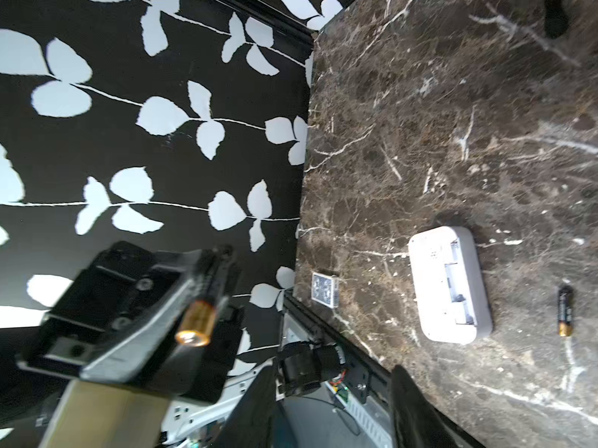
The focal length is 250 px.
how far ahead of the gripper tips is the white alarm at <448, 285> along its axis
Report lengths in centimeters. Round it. around 20 centimeters
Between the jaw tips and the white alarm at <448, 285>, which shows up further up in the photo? the white alarm at <448, 285>
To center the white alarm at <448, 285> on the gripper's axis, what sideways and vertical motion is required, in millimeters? right by 147 millimeters, down by 117 millimeters
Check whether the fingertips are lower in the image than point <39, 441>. no
